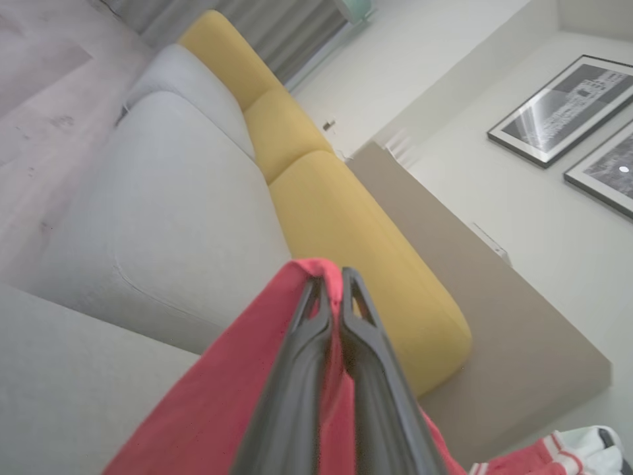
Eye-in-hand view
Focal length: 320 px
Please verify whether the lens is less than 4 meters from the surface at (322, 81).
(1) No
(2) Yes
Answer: 2
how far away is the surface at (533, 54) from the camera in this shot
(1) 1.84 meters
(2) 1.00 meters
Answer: 1
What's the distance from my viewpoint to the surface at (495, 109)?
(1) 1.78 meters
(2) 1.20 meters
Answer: 1
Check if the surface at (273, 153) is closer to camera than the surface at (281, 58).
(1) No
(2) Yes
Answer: 2
